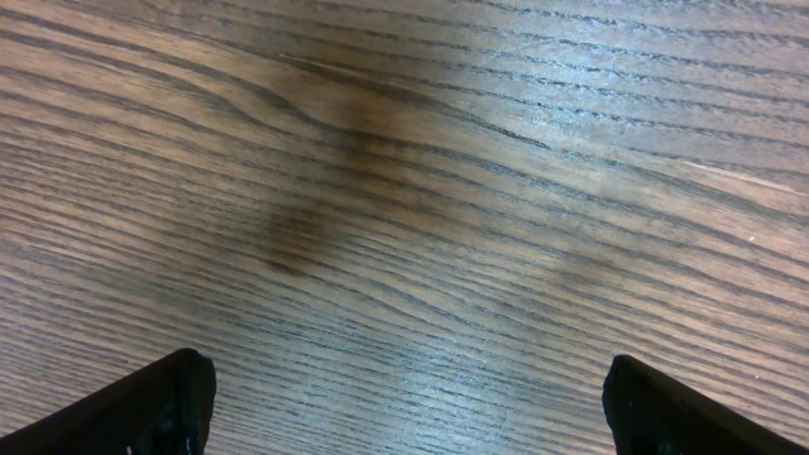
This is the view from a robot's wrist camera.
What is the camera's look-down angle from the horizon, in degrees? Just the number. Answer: 76
